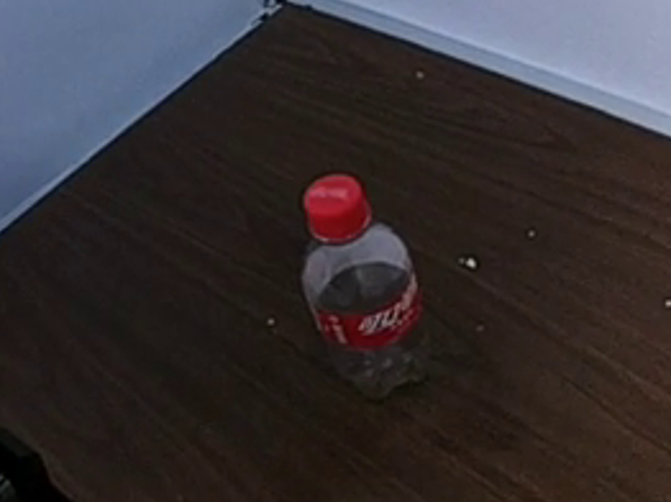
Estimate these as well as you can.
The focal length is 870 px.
Teleop here, how wide is the red cap so I can set the jaws? Answer in a sentence. Answer: To grasp the red cap, the gripper must open about 1.3 inches.
To pick up the bottle at (x=362, y=288), how wide is it across? Answer in a sentence. Answer: The bottle at (x=362, y=288) is roughly 2.3 inches across.
camera to the red cap distance pls
Answer in a sentence. Answer: Measured from the camera, the red cap is 16.8 inches away.
